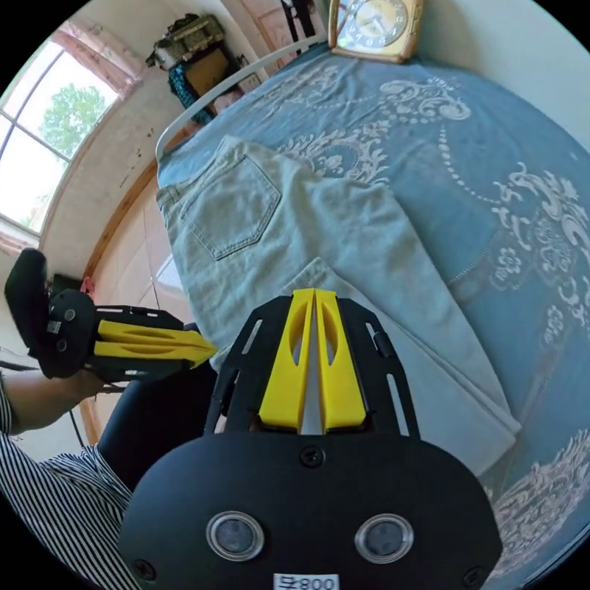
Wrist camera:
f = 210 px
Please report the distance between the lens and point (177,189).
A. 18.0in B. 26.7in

B. 26.7in

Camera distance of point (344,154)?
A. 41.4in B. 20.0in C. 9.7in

B. 20.0in

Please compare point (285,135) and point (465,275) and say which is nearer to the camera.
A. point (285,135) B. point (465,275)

B. point (465,275)

